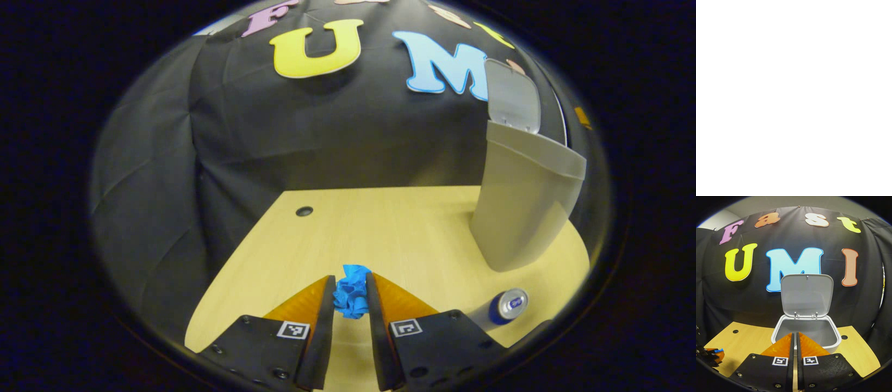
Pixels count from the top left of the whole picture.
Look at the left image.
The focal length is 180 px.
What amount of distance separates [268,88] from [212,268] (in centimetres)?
93.8

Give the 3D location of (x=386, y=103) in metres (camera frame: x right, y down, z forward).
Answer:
(0.090, -0.267, 0.353)

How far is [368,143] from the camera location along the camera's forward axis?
1.428ft

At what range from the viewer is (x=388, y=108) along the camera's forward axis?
14.32 inches

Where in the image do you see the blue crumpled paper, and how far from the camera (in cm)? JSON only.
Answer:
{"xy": [350, 297], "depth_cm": 10.9}

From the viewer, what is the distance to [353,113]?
0.381 m

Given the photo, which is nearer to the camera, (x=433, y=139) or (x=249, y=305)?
(x=249, y=305)

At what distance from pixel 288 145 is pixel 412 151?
364 millimetres

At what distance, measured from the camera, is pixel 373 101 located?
0.353 m

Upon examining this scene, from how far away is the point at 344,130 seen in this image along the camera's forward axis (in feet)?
1.362

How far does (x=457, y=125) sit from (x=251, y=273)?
65.8 centimetres

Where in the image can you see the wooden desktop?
(391, 234)

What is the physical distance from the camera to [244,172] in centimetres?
58.8

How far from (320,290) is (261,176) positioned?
60.9cm

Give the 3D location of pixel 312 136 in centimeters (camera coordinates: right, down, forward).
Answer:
(-9.9, -20.3, 44.8)

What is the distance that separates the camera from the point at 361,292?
115mm

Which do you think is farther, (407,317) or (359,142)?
(359,142)

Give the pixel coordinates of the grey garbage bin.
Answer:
(521, 213)

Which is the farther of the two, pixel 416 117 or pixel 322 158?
pixel 322 158

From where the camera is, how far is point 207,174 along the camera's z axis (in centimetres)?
56.3

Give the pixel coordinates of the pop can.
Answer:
[497,311]
